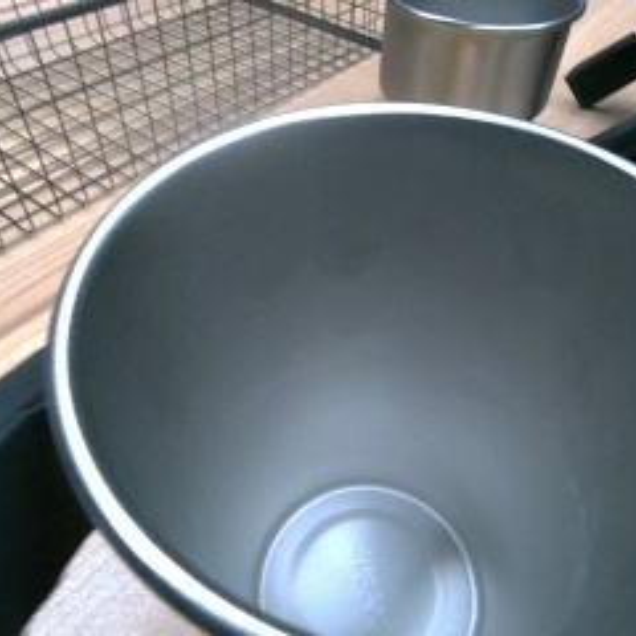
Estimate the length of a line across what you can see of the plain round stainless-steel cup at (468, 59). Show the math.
Real size ≈ 6.7 cm
Endpoints: (382, 59), (560, 59)
Size in the image = 560 - 382 = 178 px
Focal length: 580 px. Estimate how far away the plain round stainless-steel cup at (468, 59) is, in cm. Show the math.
Distance = focal length × real size / size in the image = 580 × 6.7 / 178 = 21.8 cm
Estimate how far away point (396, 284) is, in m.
0.115
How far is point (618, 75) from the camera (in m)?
0.316
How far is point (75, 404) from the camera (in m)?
0.051
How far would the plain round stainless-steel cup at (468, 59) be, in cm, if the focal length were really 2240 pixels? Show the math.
Distance = focal length × real size / size in the image = 2240 × 6.7 / 178 = 84.3 cm
